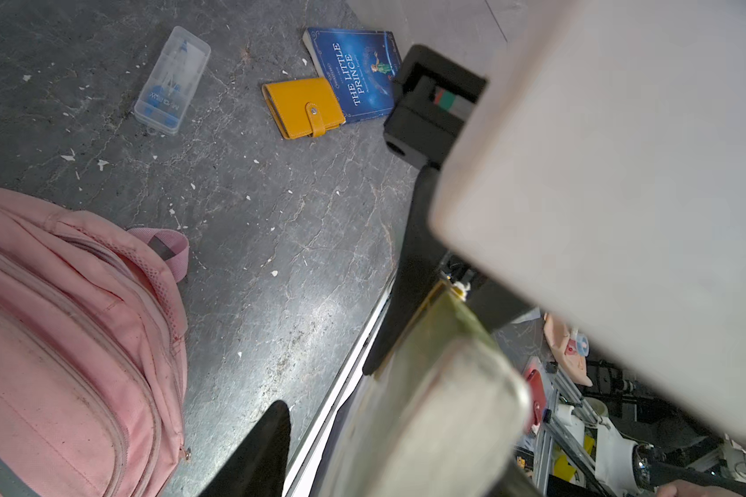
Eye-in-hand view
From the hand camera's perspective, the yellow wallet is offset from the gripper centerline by 7.6 centimeters up.
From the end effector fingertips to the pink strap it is 32.1 centimeters.
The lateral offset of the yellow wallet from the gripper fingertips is 9.5 centimeters left.
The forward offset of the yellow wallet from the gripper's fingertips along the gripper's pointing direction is 42.4 centimeters.
